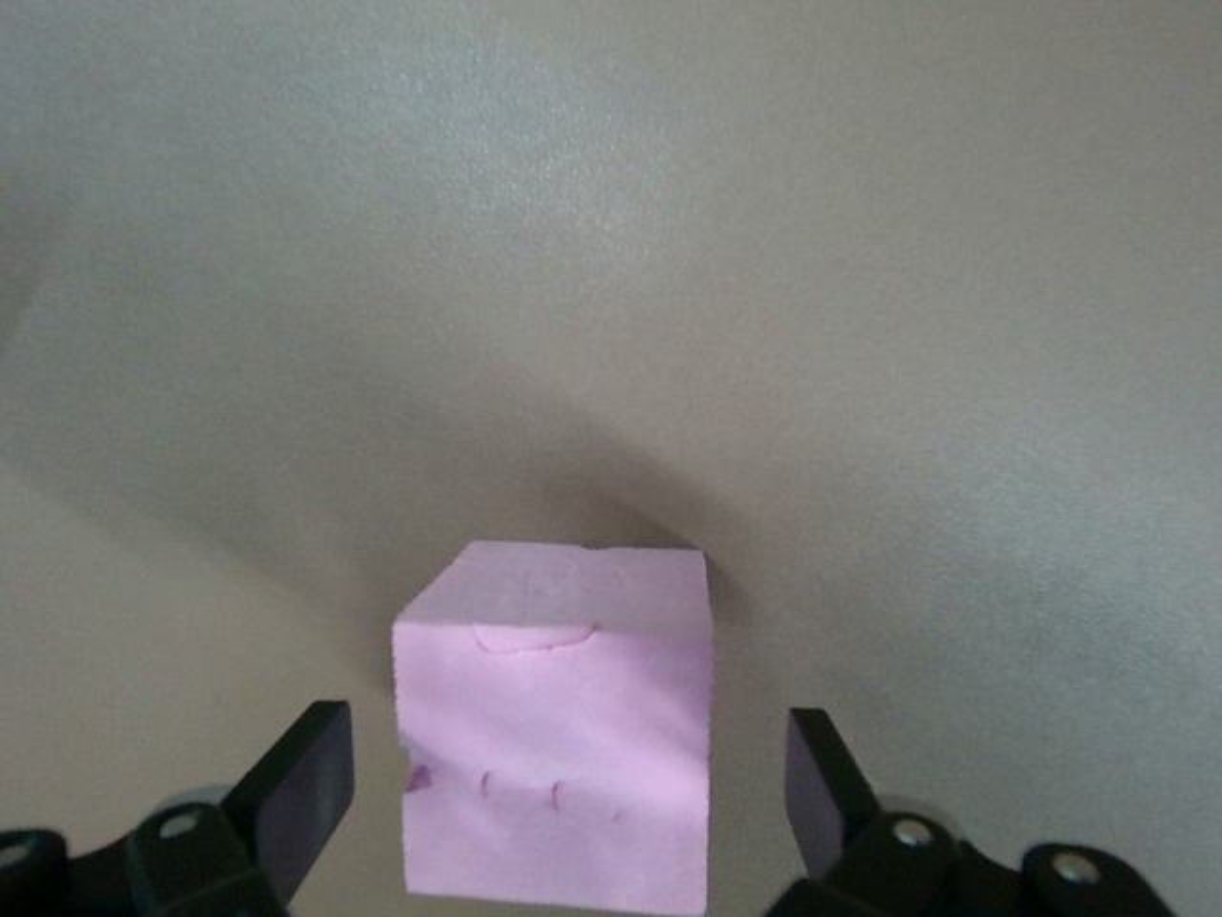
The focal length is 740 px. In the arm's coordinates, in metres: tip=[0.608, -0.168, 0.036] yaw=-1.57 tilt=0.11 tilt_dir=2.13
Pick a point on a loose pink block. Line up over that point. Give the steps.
Loose pink block: pixel (558, 746)
Where the gripper would land: (570, 746)
Gap right in the image ≈ 0.001 m
Gap up in the image ≈ 0.011 m
Image right, in the arm's axes = (cos(yaw), sin(yaw)) = (cos(-1.57), sin(-1.57)) = (0.001, -1.000)
Image up, in the arm's axes = (-sin(yaw), cos(yaw)) = (1.000, 0.001)
Move = gap right · image right + gap up · image up = 0.001 · (0.001, -1.000) + 0.011 · (1.000, 0.001) = (0.011, -0.001) m
Target = tip + move = (0.608, -0.168) + (0.011, -0.001) = (0.619, -0.169) m
Distance to move = √(0.011² + (-0.001)²) = 0.011 m
Lined up before the move (within 0.02 m)? 0.011 < 0.02, so yes
